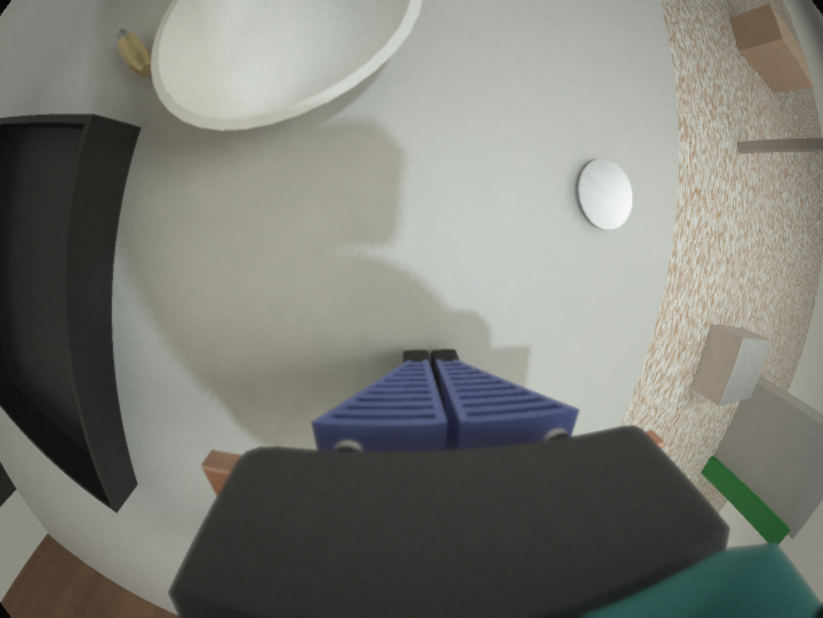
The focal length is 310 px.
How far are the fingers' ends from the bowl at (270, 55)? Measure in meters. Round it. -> Approximately 0.11 m
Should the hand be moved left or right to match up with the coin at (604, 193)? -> Right
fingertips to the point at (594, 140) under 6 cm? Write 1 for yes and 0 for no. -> 0
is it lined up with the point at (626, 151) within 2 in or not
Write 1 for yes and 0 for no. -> 0
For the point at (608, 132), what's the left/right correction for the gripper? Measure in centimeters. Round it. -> 6 cm right
